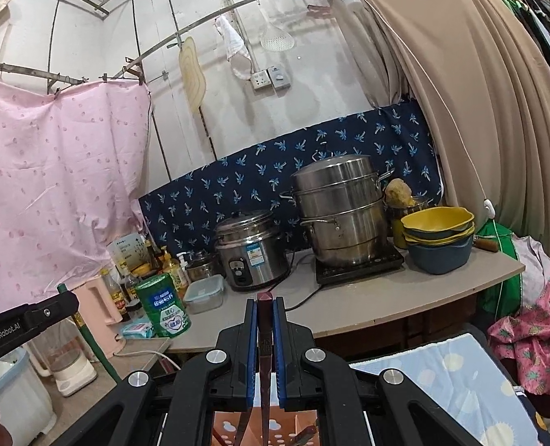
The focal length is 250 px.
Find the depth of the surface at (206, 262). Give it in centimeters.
It's about 106.2 centimeters away.
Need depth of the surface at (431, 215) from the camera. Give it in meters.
0.702 meters.
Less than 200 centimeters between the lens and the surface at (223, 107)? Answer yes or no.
Yes
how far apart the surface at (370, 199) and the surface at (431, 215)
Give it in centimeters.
They're about 22.8 centimeters apart.
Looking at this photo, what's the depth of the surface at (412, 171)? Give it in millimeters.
Depth: 898 millimeters.
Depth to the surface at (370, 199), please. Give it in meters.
Approximately 0.700 meters.
